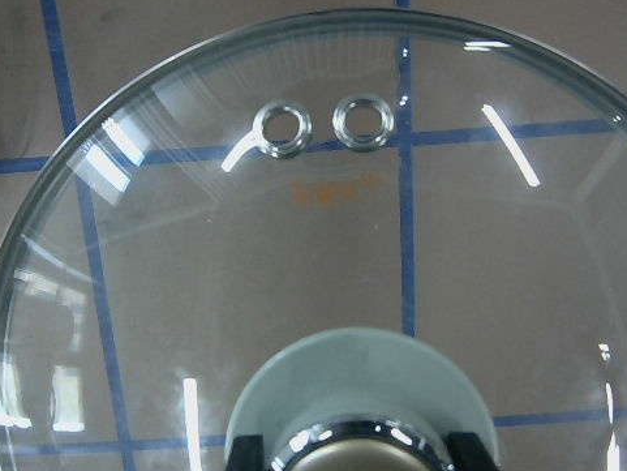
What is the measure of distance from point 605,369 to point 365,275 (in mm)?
181

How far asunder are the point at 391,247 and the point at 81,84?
0.821 ft

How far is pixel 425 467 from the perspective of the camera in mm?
133

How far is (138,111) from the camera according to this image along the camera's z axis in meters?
0.202

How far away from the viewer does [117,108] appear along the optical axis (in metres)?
0.197

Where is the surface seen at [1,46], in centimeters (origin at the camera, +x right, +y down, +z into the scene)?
(-21.4, -13.0, 41.4)

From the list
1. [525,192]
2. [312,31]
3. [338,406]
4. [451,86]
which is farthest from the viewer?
[525,192]

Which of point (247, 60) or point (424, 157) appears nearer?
point (247, 60)

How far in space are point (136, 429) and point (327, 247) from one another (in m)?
0.191

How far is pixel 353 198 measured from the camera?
1.422ft

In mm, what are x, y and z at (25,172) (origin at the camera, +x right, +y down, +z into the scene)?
(-210, -46, 439)

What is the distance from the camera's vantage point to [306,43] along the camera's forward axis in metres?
0.203

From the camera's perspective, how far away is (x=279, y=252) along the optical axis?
43.1 cm

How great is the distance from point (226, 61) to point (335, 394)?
115mm

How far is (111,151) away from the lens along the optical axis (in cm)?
20.9

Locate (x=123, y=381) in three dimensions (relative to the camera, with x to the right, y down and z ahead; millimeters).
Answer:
(-135, 103, 425)

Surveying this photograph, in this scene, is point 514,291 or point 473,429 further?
point 514,291

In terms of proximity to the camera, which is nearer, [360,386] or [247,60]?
[360,386]

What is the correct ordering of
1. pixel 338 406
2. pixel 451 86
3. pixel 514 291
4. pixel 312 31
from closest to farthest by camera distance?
pixel 338 406 → pixel 312 31 → pixel 451 86 → pixel 514 291

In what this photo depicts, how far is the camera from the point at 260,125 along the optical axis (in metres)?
0.232

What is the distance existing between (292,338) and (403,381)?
11.62 inches

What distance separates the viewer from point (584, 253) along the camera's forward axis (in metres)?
0.415

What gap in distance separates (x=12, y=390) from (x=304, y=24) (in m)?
0.159
